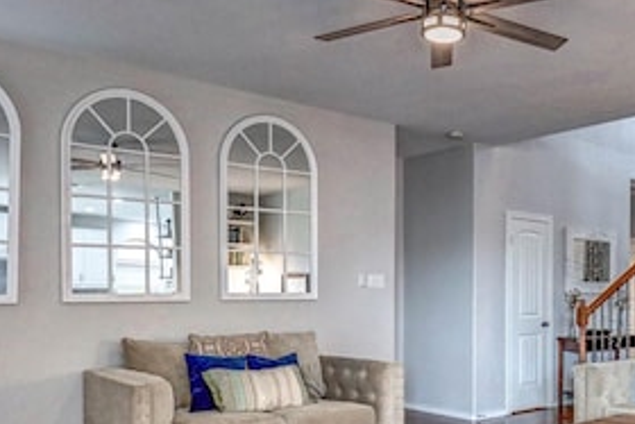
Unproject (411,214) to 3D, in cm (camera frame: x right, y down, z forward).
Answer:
(100, 3, 769)

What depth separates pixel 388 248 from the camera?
6.19 m

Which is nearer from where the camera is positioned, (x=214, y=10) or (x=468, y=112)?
(x=214, y=10)

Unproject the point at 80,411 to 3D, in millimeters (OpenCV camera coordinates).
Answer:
(-1402, 1227, 4781)

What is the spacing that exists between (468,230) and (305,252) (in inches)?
75.8

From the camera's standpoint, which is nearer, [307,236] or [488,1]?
[488,1]

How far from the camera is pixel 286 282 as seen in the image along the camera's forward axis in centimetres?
564

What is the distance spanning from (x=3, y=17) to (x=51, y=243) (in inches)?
51.0

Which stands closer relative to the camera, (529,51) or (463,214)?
(529,51)

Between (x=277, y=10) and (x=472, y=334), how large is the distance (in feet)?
12.9

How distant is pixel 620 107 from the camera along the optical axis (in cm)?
544

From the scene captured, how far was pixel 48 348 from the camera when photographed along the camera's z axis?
474 centimetres

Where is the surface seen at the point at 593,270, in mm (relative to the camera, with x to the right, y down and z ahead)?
(3027, 640, 7692)

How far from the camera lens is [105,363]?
4883 millimetres

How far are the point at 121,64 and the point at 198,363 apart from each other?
6.50 feet

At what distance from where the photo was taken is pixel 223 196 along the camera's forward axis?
17.7ft

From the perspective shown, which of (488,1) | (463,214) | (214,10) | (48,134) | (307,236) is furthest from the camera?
(463,214)

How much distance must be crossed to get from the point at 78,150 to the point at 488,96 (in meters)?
2.75

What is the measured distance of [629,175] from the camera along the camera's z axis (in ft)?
27.0

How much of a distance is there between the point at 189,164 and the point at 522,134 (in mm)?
2969

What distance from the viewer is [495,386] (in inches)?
270

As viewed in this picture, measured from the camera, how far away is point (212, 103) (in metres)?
5.46

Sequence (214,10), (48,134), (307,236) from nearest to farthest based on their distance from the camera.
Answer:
(214,10)
(48,134)
(307,236)
